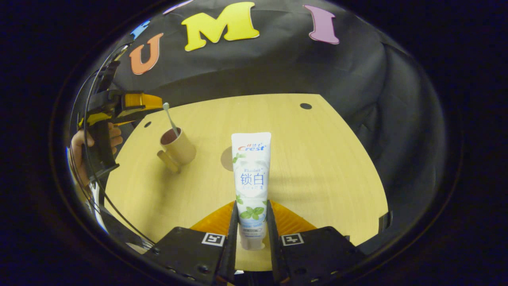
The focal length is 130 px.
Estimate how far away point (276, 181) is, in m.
0.296
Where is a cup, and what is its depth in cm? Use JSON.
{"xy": [177, 155], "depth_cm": 31.5}
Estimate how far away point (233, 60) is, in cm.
45.0
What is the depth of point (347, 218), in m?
0.198
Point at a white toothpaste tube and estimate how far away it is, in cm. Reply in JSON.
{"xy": [251, 143], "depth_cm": 11.3}
